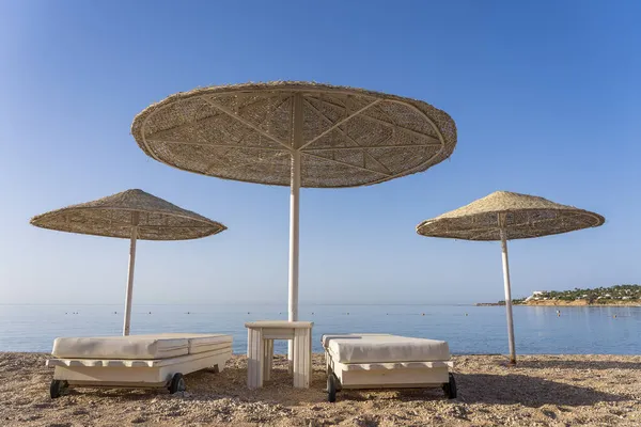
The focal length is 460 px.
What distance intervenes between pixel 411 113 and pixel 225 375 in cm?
411

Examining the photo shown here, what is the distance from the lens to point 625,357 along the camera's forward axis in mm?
8109

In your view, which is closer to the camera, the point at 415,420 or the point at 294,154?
the point at 415,420

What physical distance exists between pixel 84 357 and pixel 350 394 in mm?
2605

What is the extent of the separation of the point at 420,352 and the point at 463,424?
789 mm

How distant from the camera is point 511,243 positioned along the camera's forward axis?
9.04 meters

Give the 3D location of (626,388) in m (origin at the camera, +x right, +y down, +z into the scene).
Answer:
(3.29, 1.87, 4.94)

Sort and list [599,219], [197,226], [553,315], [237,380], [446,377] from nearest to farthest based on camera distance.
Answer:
[446,377] < [237,380] < [599,219] < [197,226] < [553,315]

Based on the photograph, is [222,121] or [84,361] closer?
[84,361]

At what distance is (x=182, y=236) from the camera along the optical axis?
9297mm

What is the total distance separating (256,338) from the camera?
5.11m

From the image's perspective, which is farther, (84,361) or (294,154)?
(294,154)

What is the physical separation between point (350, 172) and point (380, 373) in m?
4.38

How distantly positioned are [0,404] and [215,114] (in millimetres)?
3972

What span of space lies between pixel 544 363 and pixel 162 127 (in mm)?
6740

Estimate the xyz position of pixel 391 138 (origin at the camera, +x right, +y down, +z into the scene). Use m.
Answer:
(1.05, -1.11, 6.78)

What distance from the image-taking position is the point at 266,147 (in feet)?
21.6

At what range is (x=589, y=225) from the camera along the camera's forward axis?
774cm

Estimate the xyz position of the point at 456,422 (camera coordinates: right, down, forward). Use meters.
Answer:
(1.02, 1.57, 3.46)

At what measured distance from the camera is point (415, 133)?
20.0ft

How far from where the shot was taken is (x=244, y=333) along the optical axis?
20.2 m

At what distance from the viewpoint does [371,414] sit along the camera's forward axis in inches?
143

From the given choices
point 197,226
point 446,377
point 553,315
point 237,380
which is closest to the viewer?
point 446,377
